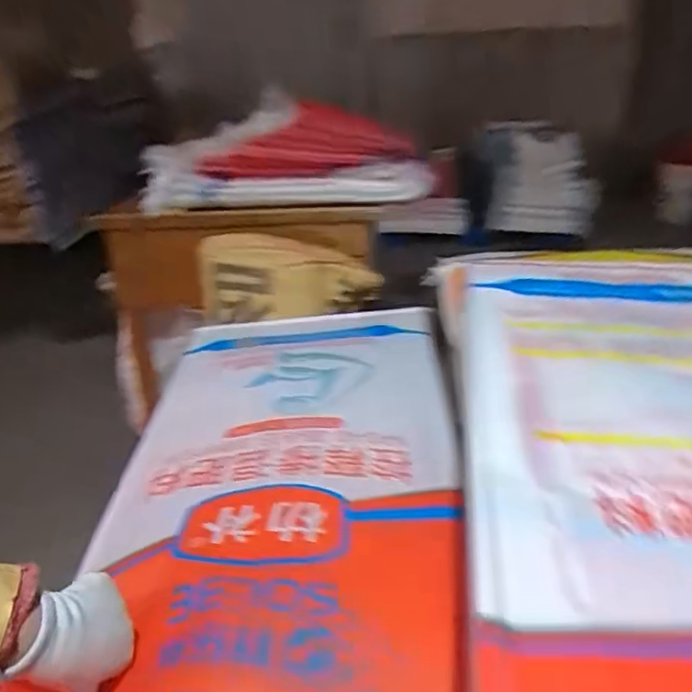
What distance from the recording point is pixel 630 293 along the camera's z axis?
0.81 m

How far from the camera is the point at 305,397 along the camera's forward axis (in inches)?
31.41

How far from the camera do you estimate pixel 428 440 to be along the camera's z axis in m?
0.73

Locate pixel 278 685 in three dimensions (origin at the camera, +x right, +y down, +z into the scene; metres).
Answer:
(-0.051, 0.259, 0.441)

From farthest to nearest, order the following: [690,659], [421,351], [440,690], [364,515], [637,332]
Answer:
[421,351], [637,332], [364,515], [440,690], [690,659]

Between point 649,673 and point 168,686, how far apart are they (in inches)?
13.28

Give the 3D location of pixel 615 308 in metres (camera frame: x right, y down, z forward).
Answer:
(0.346, -0.048, 0.743)

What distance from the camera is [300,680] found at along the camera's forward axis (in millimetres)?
445

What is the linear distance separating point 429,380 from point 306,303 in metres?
0.36

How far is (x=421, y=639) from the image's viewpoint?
18.87 inches

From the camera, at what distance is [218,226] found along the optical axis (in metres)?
1.12

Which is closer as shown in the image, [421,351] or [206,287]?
[421,351]

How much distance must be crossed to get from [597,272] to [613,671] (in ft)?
2.09

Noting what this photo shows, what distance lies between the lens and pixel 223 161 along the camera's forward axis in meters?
1.14

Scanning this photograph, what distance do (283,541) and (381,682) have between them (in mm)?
154

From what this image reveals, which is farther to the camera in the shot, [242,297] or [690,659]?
[242,297]

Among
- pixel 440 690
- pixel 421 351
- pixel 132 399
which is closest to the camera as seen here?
pixel 440 690

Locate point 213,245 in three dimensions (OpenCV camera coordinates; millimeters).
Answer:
(-250, -190, 1091)

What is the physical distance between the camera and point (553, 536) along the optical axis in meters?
0.42

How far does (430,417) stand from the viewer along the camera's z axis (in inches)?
29.72

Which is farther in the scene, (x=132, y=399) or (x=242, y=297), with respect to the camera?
(x=132, y=399)

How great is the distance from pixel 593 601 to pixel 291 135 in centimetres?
93.1

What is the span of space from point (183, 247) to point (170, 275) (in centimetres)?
7.0
